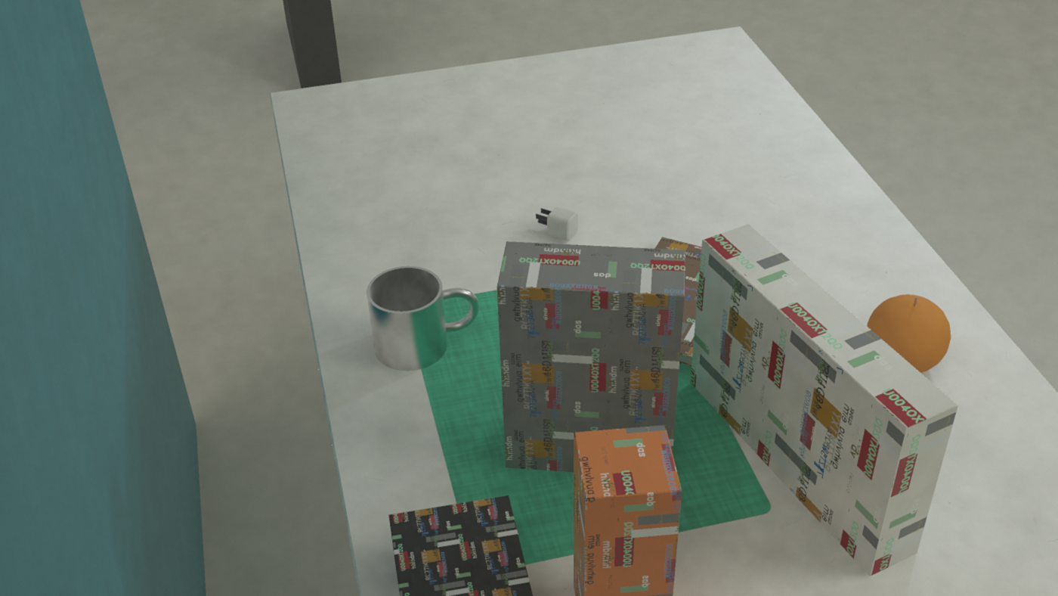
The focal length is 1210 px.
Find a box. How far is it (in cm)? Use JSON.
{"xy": [818, 398], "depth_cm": 102.6}
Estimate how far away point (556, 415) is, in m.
1.097
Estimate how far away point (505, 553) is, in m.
1.005
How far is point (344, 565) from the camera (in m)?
1.831
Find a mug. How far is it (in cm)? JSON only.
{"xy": [416, 328], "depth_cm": 122.4}
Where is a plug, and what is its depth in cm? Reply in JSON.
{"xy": [559, 222], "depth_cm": 141.2}
